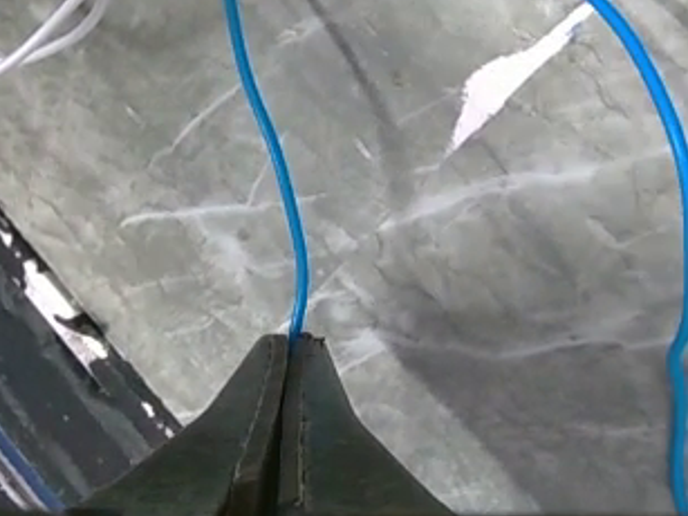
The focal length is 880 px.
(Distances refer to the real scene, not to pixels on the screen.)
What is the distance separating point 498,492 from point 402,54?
8.2 centimetres

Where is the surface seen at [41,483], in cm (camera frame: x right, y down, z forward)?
(-8.5, 6.3, 24.6)

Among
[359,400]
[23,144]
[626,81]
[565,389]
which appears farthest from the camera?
[23,144]

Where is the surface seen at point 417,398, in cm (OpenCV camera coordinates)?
(1.4, 2.6, 16.7)

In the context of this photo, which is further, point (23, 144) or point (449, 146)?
point (23, 144)

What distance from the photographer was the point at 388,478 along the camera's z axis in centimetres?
8.6

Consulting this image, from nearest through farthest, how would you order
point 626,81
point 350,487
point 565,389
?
point 350,487, point 626,81, point 565,389

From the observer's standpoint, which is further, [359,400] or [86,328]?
[86,328]

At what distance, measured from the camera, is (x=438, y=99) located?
0.467 feet

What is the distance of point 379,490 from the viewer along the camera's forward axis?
0.083 metres

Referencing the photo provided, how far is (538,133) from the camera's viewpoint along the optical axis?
13.6 cm

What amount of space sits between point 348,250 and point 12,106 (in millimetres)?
90

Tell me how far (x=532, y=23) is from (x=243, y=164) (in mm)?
63

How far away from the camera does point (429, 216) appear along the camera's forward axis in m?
0.151

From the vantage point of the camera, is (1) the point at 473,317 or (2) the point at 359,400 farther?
(2) the point at 359,400

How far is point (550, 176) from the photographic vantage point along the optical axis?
13.7 centimetres

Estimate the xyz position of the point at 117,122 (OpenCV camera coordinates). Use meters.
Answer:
(-0.047, -0.028, 0.182)

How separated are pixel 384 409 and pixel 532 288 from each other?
43 millimetres

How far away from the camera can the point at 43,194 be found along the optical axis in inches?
8.01

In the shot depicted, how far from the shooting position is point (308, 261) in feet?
0.554

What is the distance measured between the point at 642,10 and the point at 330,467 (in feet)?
0.251

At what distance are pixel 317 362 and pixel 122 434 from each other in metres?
0.109

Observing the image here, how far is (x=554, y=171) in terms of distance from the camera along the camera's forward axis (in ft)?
0.448
